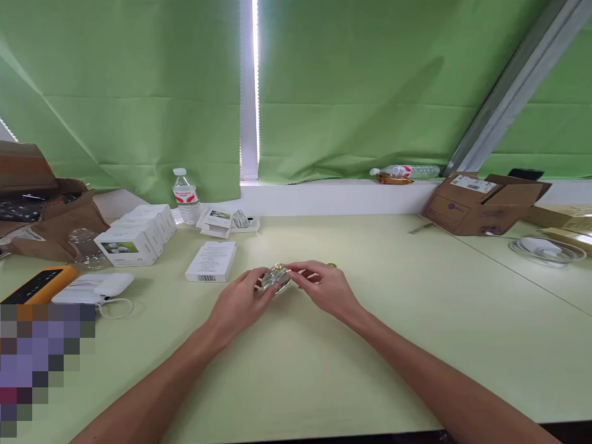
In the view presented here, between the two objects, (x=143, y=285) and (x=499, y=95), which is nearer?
(x=143, y=285)

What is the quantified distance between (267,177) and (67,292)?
0.59 m

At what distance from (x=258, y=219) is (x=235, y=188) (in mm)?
146

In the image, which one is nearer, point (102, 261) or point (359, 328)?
point (359, 328)

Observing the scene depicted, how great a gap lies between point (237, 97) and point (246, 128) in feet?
0.31

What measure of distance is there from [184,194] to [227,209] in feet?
0.45

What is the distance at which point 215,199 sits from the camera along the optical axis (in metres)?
0.60

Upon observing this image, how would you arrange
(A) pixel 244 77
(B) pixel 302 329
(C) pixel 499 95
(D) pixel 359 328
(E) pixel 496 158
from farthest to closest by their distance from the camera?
(E) pixel 496 158
(C) pixel 499 95
(A) pixel 244 77
(B) pixel 302 329
(D) pixel 359 328

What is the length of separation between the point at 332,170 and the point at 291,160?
15.1 centimetres

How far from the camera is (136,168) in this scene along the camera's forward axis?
478 mm

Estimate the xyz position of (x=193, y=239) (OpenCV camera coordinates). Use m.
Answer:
(-0.294, 0.067, 0.546)

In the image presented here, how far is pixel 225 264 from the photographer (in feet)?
1.35

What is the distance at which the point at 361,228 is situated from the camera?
25.09 inches

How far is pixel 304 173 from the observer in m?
0.68

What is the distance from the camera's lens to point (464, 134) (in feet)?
2.32

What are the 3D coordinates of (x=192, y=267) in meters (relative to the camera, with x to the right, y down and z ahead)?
(-0.212, 0.122, 0.390)

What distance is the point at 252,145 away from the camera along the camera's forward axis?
583mm

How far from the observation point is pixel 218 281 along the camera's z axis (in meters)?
0.39

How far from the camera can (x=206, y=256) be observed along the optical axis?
0.42 meters

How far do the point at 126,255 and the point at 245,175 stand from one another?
43.6 centimetres

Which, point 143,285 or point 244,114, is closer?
point 143,285

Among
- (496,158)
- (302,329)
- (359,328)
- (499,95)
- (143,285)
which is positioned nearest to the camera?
(359,328)

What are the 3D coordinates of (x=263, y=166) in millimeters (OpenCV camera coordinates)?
(-112, -243, 654)
